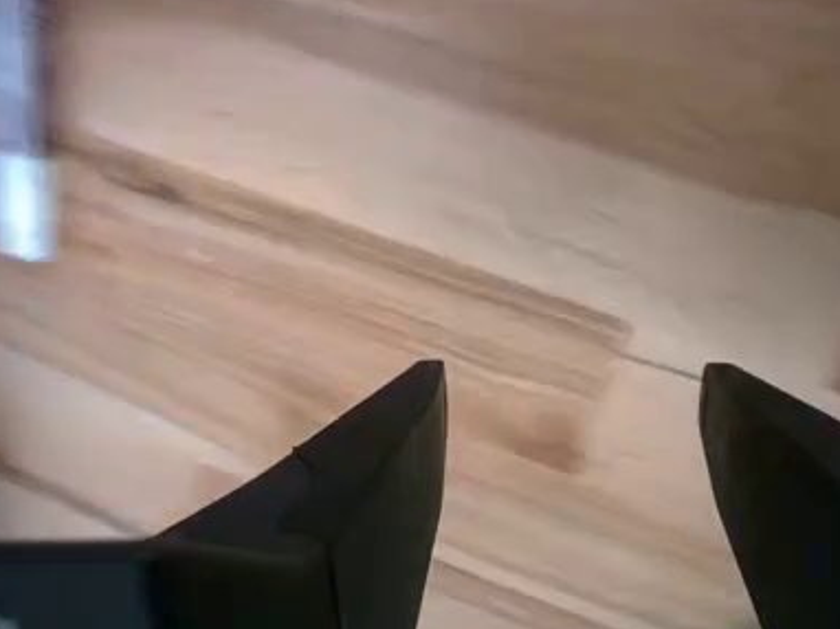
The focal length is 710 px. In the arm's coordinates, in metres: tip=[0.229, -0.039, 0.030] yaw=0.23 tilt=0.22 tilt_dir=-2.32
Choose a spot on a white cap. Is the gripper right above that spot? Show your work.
White cap: at (14, 181)
Going straight down, the gripper lands at: (606, 288)
Error right in the picture ≈ -0.137 m
Error up in the picture ≈ 0.013 m
Picture right, in the arm's axes = (cos(yaw), sin(yaw)) = (cos(0.23), sin(0.23)) = (0.974, 0.228)
Picture up, in the arm's axes = (-sin(yaw), cos(yaw)) = (-0.228, 0.974)
Move = error right · picture right + error up · picture up = -0.137 · (0.974, 0.228) + 0.013 · (-0.228, 0.974) = (-0.136, -0.019) m
New position = tip + move = (0.229, -0.039) + (-0.136, -0.019) = (0.093, -0.058) m
Distance to move = √((-0.136)² + (-0.019)²) = 0.137 m
Lined up (within 0.02 m)? 0.137 ≥ 0.02, so no
